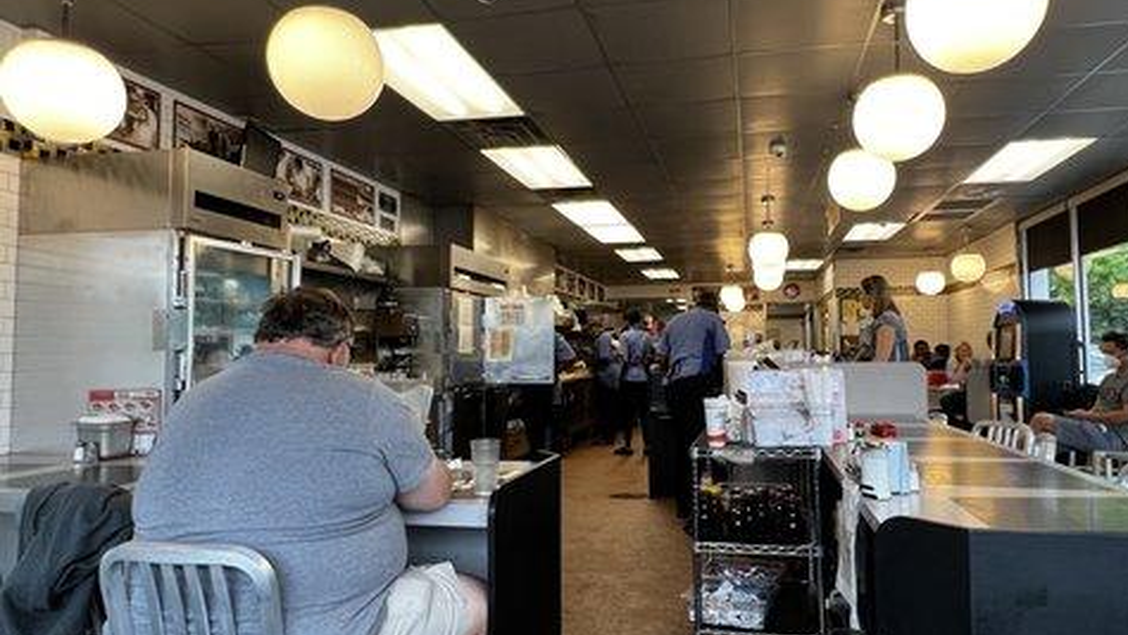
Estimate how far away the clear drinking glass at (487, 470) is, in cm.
215.6
